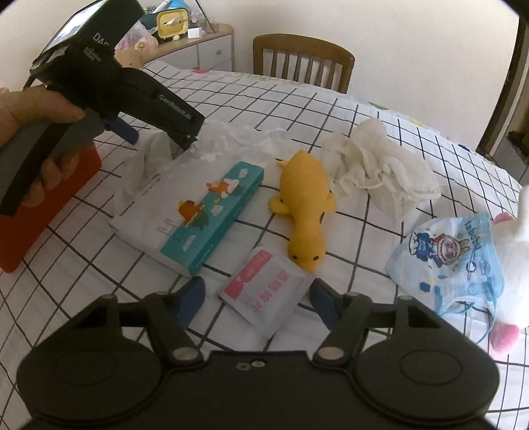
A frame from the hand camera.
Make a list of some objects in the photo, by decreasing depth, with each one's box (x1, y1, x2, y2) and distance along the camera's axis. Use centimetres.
- white drawer cabinet: [142, 24, 234, 71]; 82.9 cm
- brown wooden chair: [253, 34, 355, 94]; 77.1 cm
- clear plastic bag: [115, 21, 158, 51]; 56.7 cm
- white crumpled cloth: [321, 118, 441, 220]; 19.9 cm
- yellow plush duck: [269, 151, 336, 273]; 18.7 cm
- teal white box: [111, 162, 264, 277]; 17.2 cm
- blue face mask: [386, 213, 504, 316]; 16.9 cm
- white pink wipe packet: [217, 245, 315, 338]; 15.4 cm

